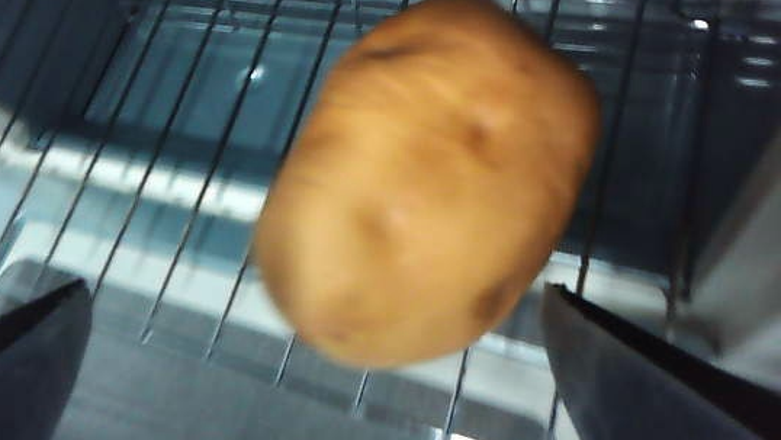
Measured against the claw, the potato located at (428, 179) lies right.
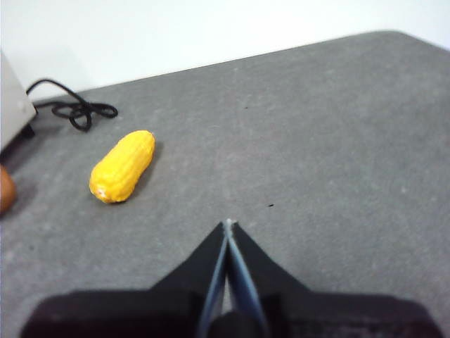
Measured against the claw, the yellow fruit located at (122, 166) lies left.
